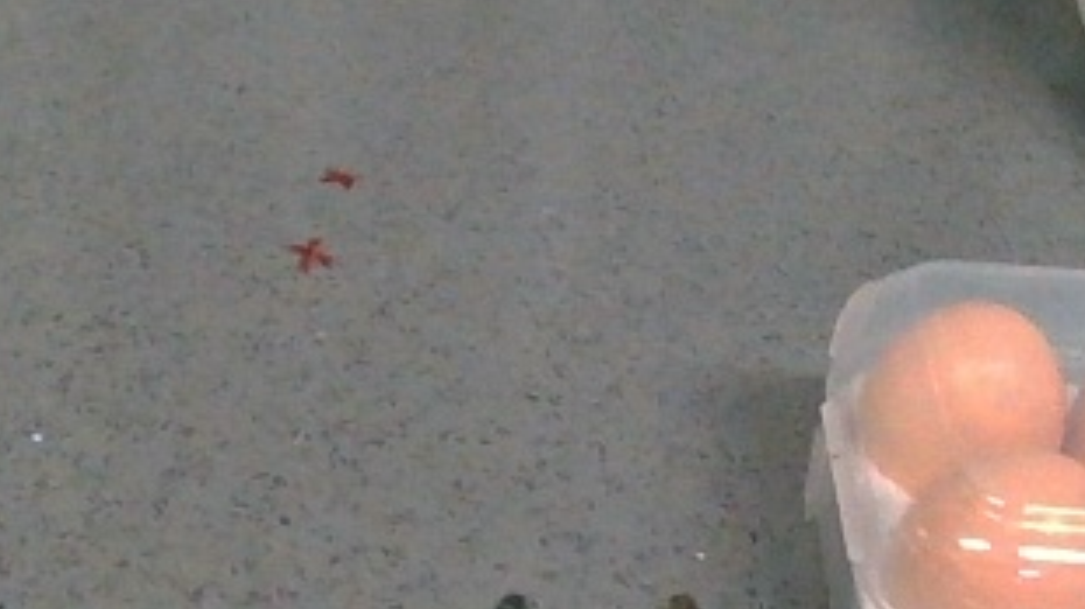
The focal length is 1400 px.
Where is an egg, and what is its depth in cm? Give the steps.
Location: (967, 386)
Endpoints: (858, 422), (1059, 359)
Span in pixels = √((1059 - 858)² + (422 - 359)²) = 211 px
Real span ≈ 4.5 cm
Depth = focal length × real span / span in pixels = 1400 × 4.5 / 211 = 29.9 cm
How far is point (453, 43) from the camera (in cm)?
54.2
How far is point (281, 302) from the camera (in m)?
0.386
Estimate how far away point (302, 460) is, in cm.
33.2
